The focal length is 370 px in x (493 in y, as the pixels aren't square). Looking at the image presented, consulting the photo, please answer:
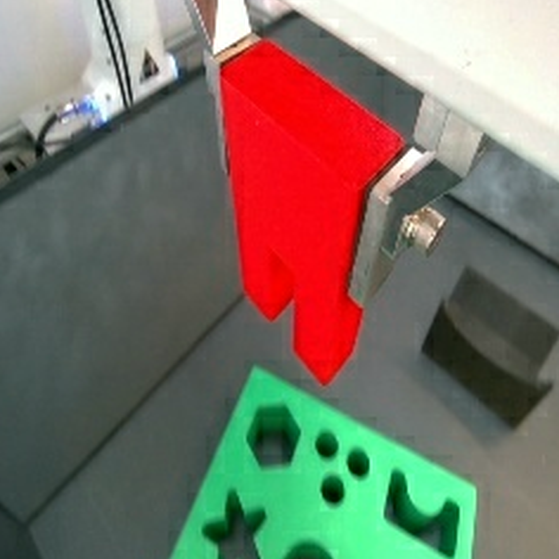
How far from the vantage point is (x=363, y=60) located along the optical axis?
2.068 feet

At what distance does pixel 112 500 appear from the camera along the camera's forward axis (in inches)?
14.73

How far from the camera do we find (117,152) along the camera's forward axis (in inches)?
16.30

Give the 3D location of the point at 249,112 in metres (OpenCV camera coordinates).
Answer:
(-0.010, -0.044, 0.130)

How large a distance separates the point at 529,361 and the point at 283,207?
0.444 m

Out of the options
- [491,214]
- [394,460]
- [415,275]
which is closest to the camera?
[394,460]

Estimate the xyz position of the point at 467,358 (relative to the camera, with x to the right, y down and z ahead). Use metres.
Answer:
(0.211, 0.067, 0.415)

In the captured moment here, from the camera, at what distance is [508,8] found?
62mm

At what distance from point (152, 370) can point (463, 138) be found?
0.406m

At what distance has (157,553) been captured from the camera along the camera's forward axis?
351mm

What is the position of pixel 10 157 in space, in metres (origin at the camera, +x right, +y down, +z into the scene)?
(-0.503, -0.172, 0.683)

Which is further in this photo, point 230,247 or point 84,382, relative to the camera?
point 230,247

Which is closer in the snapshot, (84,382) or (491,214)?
(84,382)

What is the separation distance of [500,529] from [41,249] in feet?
1.661

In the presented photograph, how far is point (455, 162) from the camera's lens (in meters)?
0.095

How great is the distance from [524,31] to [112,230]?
415 millimetres

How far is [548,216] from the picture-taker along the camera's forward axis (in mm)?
534

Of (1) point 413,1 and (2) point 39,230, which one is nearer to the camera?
(1) point 413,1

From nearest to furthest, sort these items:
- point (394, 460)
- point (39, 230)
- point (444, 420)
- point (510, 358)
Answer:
point (394, 460)
point (39, 230)
point (444, 420)
point (510, 358)

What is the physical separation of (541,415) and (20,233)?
58.1 cm

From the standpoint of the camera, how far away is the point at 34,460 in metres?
0.365

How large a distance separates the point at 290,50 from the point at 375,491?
1.500ft

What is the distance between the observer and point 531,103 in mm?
62
